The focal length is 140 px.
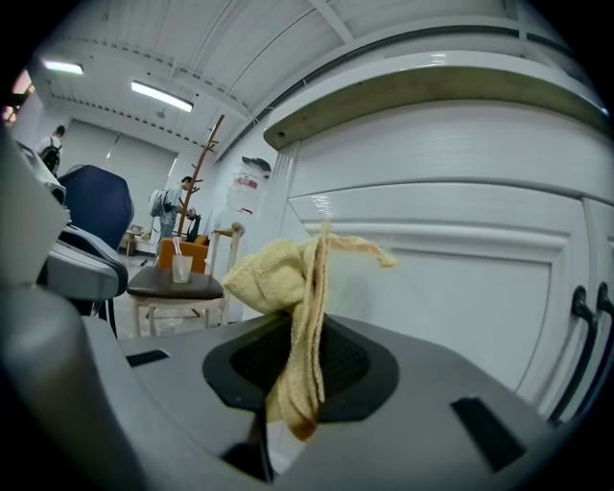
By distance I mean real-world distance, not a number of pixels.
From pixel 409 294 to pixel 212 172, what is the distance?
14.743 ft

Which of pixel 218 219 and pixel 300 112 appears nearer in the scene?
pixel 300 112

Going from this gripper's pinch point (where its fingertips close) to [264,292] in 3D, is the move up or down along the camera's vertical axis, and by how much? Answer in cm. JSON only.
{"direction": "up", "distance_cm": 1.8}

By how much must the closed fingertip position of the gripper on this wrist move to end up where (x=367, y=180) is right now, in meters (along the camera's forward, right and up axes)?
(0.003, 0.058, 0.105)

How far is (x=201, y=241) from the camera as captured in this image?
184.6cm

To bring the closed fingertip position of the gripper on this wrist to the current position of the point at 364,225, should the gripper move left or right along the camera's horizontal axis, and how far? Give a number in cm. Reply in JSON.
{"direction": "right", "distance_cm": 5.1}

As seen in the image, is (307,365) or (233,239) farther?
(233,239)

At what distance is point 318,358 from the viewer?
3.54 inches

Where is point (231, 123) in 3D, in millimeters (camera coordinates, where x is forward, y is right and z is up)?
(2244, -1499, 2427)

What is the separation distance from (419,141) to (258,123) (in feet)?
9.603

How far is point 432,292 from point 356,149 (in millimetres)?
135

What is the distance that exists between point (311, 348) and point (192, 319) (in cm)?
123.6

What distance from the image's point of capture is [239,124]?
2277 millimetres

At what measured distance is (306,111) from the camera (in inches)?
5.21

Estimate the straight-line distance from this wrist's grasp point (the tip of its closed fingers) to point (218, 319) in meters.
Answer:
1.092

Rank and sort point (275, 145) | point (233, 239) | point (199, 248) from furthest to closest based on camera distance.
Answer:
point (199, 248) > point (233, 239) > point (275, 145)

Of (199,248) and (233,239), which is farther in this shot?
(199,248)

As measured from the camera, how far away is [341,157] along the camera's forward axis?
5.11 inches

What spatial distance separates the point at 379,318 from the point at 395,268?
0.038m

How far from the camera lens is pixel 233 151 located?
2.575 metres

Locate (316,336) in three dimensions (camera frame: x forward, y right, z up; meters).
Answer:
(0.087, 0.007, -0.062)

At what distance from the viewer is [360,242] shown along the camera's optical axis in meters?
0.105

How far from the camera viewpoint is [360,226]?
0.107 meters

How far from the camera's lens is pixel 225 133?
8.328 ft

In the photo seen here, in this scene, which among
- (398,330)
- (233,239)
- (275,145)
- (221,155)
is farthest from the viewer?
(221,155)

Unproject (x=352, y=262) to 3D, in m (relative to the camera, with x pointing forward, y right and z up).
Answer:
(0.110, 0.036, -0.015)

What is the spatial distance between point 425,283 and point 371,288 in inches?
1.45
